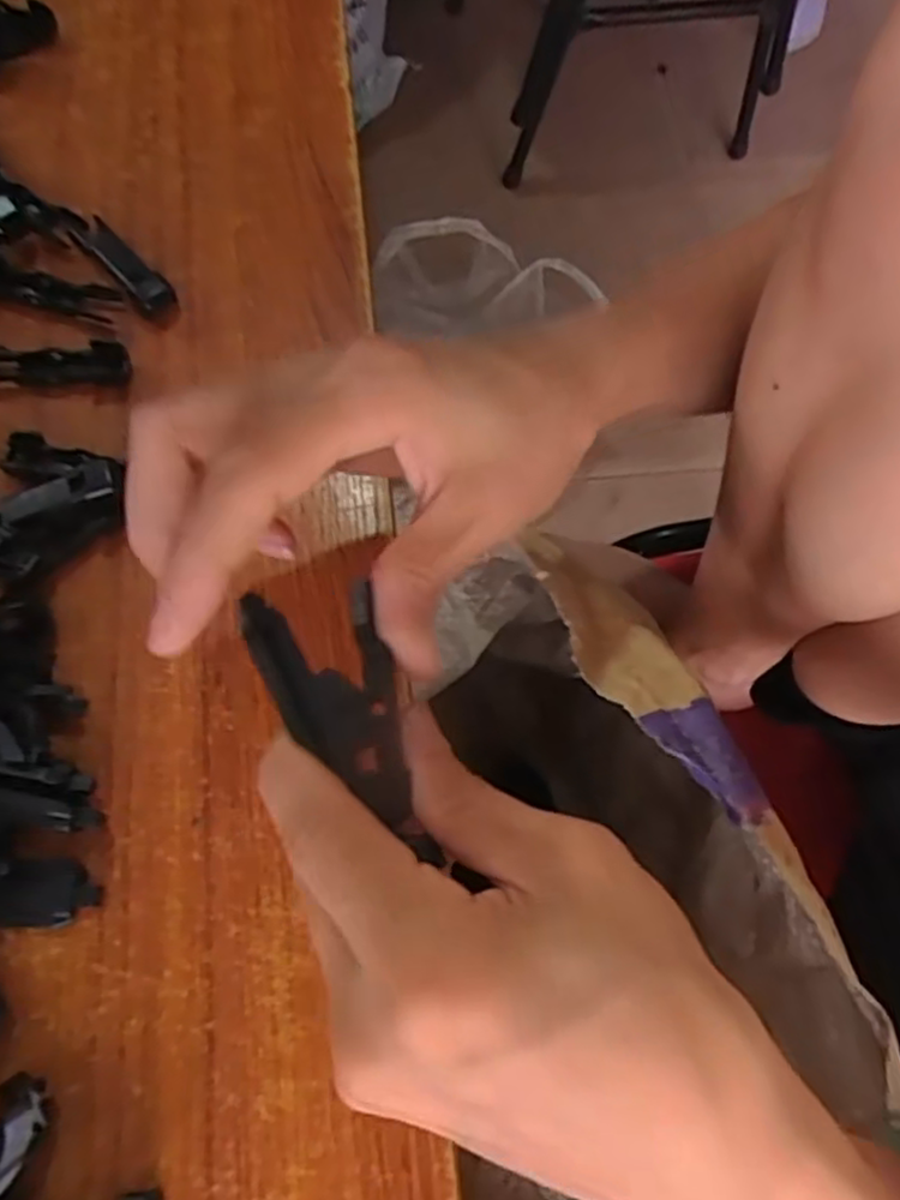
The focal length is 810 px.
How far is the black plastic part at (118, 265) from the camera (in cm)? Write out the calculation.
Endpoints: (81, 221), (169, 315)
Physical span: about 4.9 cm
Apparent span = sqrt((169 - 81)^2 + (315 - 221)^2) = 129 px
Distance = focal length * physical span / apparent span = 810 * 4.9 / 129 = 30.8 cm
